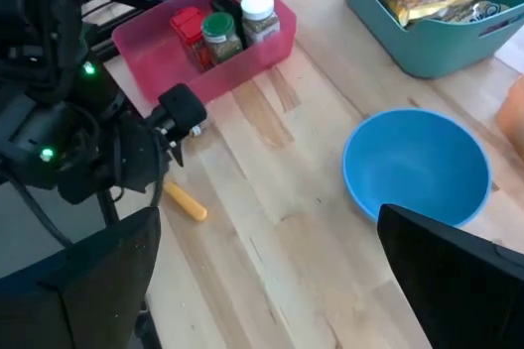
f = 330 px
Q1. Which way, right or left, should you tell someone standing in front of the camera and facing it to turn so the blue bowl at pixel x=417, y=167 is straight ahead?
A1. Left.

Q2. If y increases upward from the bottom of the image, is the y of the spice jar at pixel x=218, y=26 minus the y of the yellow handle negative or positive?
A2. Positive.

